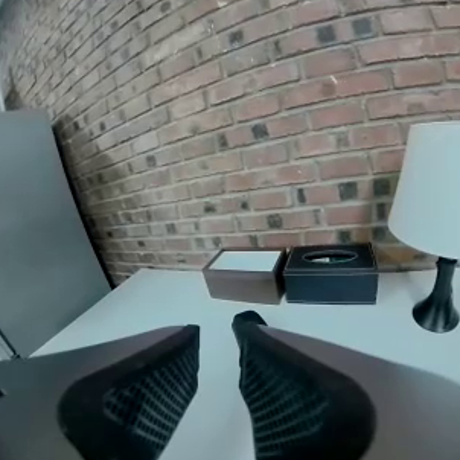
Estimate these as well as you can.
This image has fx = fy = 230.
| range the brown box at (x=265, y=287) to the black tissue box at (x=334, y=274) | 163 mm |
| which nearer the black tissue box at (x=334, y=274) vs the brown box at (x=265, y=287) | the black tissue box |
